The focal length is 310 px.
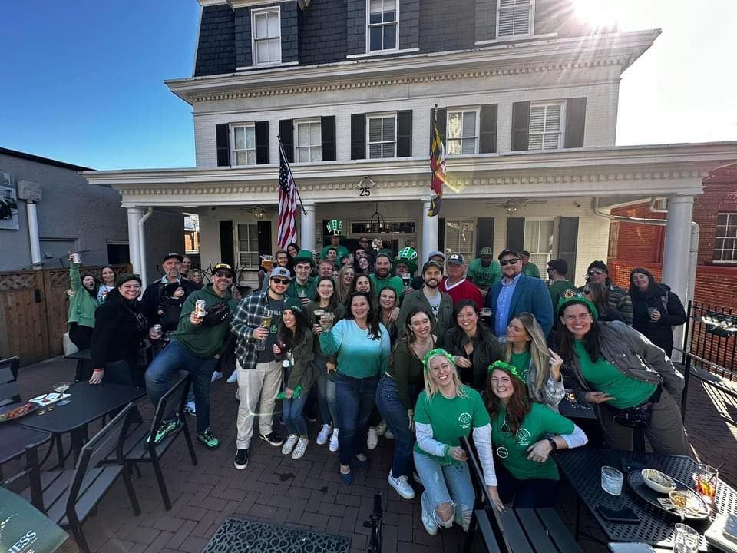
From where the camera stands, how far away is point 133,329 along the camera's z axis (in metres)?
3.56

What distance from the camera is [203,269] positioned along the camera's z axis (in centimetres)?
1151

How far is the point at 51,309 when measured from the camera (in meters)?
6.47

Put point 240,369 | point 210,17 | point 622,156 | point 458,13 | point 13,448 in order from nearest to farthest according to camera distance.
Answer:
point 13,448 → point 240,369 → point 622,156 → point 458,13 → point 210,17

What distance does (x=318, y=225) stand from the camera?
10586 millimetres

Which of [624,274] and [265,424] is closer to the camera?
[265,424]

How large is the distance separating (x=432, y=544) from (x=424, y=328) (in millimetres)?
1678

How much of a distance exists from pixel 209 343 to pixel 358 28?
34.0 ft

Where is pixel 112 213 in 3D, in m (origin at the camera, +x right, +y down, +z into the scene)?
(-9.03, -2.23, 10.95)

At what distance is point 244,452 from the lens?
3.29m

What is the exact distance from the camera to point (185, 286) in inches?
183

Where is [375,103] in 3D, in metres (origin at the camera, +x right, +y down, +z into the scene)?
(0.22, -5.30, 9.50)

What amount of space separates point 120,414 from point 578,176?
27.7 feet

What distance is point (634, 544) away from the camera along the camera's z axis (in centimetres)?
166

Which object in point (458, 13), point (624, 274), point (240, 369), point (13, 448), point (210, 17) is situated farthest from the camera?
point (624, 274)

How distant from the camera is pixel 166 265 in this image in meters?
4.52

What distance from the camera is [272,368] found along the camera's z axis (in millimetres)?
3391

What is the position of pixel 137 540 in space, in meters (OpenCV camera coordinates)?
(-1.83, 2.09, 2.46)

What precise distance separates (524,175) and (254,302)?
6.46 m

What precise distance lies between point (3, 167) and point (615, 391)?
13417mm

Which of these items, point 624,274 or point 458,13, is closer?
point 458,13

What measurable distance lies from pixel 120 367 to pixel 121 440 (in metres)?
1.17

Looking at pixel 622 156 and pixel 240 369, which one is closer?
pixel 240 369
